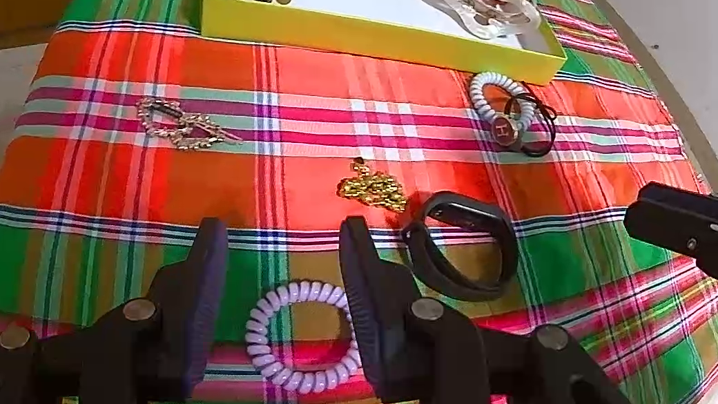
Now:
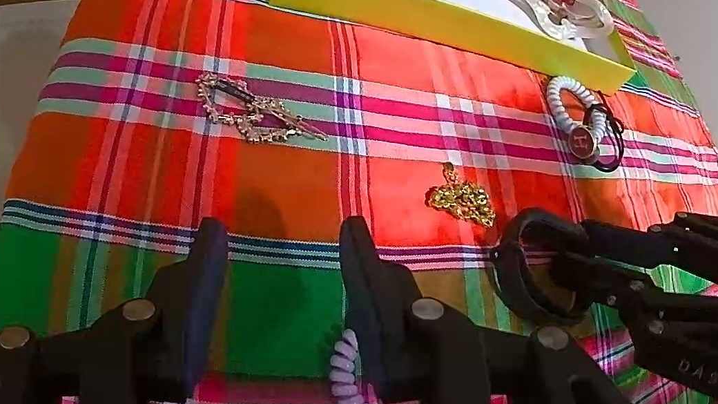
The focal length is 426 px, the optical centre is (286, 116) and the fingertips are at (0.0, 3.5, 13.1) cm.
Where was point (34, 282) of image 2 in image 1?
[11, 268]
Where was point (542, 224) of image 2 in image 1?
[451, 206]
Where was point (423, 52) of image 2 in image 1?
[342, 63]
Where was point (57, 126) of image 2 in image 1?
[28, 146]
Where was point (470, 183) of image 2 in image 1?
[381, 174]
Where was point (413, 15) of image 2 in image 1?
[332, 33]
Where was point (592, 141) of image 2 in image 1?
[513, 128]
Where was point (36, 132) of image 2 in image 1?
[12, 153]
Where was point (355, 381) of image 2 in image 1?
[269, 343]
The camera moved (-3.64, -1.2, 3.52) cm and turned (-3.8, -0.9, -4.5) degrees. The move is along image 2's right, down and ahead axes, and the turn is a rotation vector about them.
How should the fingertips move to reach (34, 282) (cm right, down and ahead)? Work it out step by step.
Same point in image 1: (11, 268)
Lens distortion: large, but it has little effect on this depth
With the camera's turn undone = (11, 268) rotated by (3.8, 0.9, 4.5) degrees = (16, 215)
Disparity in y = 215 - 282 = -67 px
Pixels from centre = 215 - 116 = 99 px
Depth = (focal length · move down - pixels from centre · move ahead) / disparity = (426 · (-1.2) - 99 · 3.52) / (-67) = (-511.2 - 348.48) / (-67) = -859.68 / (-67) = 12.8 cm
Right of the camera ≈ -9.3 cm
Down from the camera ≈ 6.1 cm
Offset = (right, down, depth) - fingertips = (-9.3, 6.1, 12.8) - (0.0, 3.5, 13.1) = (-9.3, 2.6, -0.3) cm
Between the fingers? no
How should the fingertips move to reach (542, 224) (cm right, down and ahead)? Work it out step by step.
Same point in image 1: (451, 206)
Lens distortion: too large to triangulate
Estimated depth ≈ 17.4 cm
Right of the camera ≈ 12.4 cm
Down from the camera ≈ 5.2 cm
Offset = (right, down, depth) - fingertips = (12.4, 5.2, 17.4) - (0.0, 3.5, 13.1) = (12.4, 1.7, 4.3) cm
Between the fingers? no
